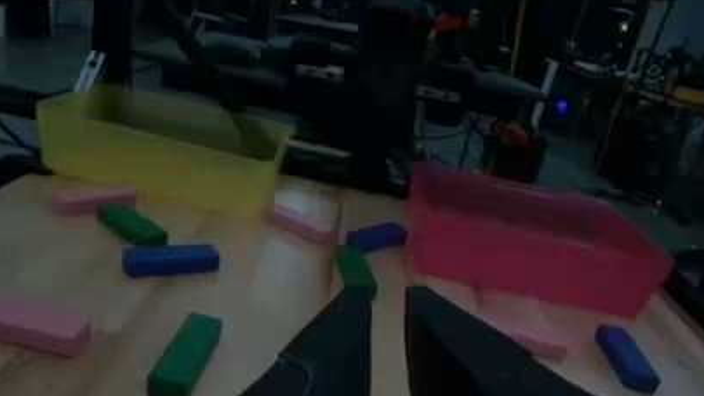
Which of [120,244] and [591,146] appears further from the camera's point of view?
[591,146]

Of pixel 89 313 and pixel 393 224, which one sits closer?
pixel 89 313

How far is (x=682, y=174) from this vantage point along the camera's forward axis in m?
4.224

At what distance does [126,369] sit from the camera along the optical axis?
33.9 cm

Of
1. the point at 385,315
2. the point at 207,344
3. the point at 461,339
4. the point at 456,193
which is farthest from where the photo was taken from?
the point at 456,193

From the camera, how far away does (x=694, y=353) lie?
527mm

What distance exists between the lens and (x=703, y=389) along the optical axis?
0.470 meters

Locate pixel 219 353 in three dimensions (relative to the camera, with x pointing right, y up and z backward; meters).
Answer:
(-0.089, -0.104, -0.373)

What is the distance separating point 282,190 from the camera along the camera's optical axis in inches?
27.41

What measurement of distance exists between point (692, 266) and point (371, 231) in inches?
15.71

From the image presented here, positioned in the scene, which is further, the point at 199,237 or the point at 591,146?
the point at 591,146

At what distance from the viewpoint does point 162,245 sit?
491 mm

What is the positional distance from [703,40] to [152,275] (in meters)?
4.919

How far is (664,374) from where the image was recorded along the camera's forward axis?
0.478 meters

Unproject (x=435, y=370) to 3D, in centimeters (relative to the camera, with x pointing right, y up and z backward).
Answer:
(1.2, -2.6, -8.5)

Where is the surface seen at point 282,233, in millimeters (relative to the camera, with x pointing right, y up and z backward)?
(-72, -37, -575)

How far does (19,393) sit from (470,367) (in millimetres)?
316

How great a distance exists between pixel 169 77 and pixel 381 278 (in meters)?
0.688

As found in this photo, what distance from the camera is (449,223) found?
1.767 ft

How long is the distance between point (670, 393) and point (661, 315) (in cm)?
15.5

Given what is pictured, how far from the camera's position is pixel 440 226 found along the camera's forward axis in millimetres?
540

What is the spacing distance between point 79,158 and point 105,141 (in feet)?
0.125

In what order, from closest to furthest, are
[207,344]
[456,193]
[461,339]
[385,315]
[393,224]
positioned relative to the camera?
[461,339]
[207,344]
[385,315]
[393,224]
[456,193]
